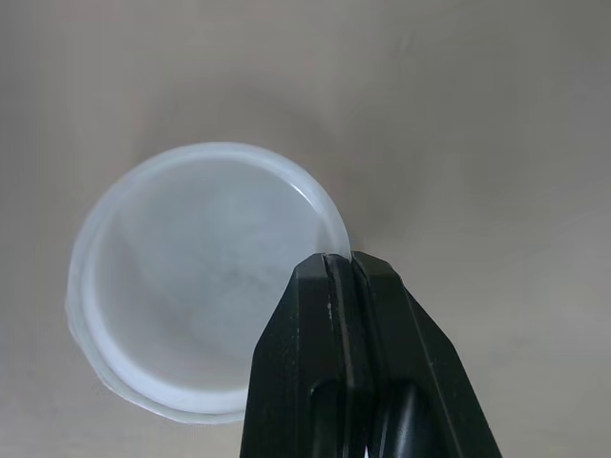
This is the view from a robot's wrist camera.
**Question:** distance from camera to the translucent lid seen at (211,278)?
**Answer:** 10.8 cm

**Question:** At what distance from the camera does the surface at (230,240) appear?
**Answer:** 10.7 cm

**Question:** how much behind the surface at (385,315) is the surface at (107,145)
**Answer:** 2.7 cm

**Question:** From where this photo was taken, how far away is the surface at (72,153)?
**Answer:** 9.2 cm

